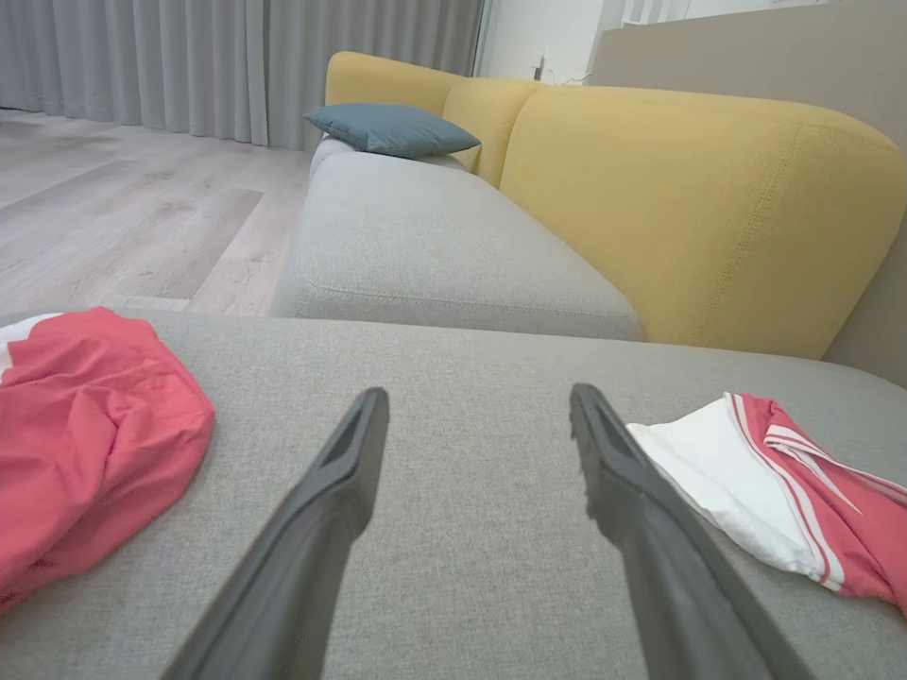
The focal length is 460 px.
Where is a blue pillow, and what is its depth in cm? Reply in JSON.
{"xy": [382, 128], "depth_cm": 154.4}
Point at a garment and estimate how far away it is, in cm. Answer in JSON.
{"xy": [42, 435], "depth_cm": 21.4}
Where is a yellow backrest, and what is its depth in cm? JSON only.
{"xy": [726, 199], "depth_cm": 66.1}
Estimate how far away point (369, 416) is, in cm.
9.3
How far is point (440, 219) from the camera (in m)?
0.85
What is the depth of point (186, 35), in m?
2.85
